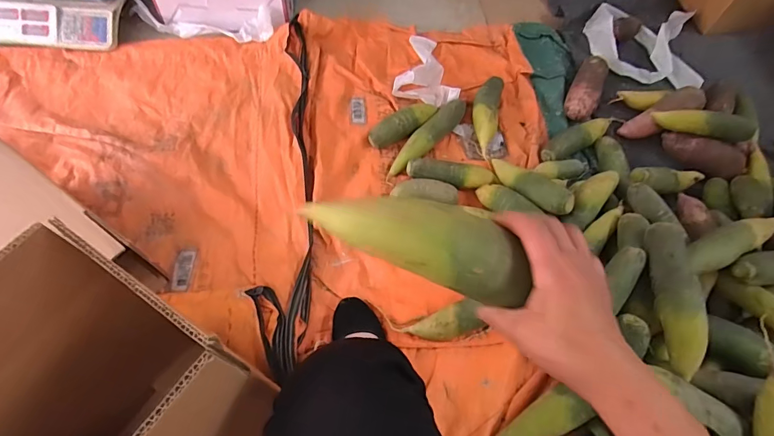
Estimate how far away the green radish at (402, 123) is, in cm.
97.4
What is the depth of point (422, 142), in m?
0.944
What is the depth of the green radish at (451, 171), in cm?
91.9
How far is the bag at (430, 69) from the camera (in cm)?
108.1
